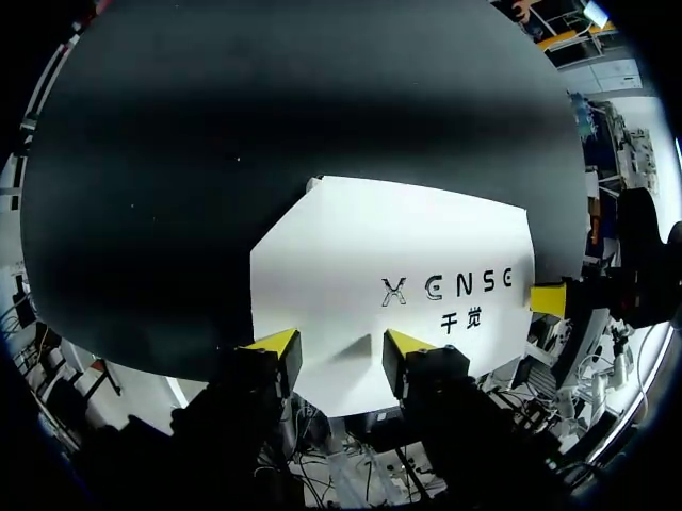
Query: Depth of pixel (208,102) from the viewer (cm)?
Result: roughly 12.1 centimeters
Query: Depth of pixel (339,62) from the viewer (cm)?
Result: roughly 14.0 centimeters
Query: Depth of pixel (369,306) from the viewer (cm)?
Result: roughly 11.9 centimeters
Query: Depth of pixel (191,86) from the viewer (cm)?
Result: roughly 11.3 centimeters
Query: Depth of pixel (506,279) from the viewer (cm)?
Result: roughly 15.5 centimeters
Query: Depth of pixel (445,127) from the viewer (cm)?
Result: roughly 17.1 centimeters
